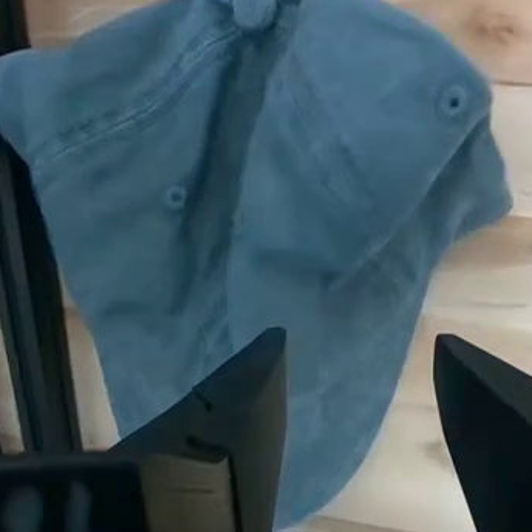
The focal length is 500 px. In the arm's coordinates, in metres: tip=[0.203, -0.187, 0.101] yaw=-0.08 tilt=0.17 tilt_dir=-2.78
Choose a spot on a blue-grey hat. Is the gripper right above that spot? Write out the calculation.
Blue-grey hat: at (254, 200)
Where the gripper would land: (380, 249)
Gap right in the image ≈ -0.041 m
Gap up in the image ≈ 0.016 m
Image right, in the arm's axes = (cos(yaw), sin(yaw)) = (cos(-0.08), sin(-0.08)) = (0.997, -0.080)
Image up, in the arm's axes = (-sin(yaw), cos(yaw)) = (0.080, 0.997)
Move = gap right × image right + gap up × image up = -0.041 × (0.997, -0.080) + 0.016 × (0.080, 0.997) = (-0.040, 0.019) m
Target = tip + move = (0.203, -0.187) + (-0.040, 0.019) = (0.163, -0.168) m
Length of the move = √((-0.040)² + 0.019²) = 0.044 m
Lined up (within 0.02 m)? 0.044 ≥ 0.02, so no
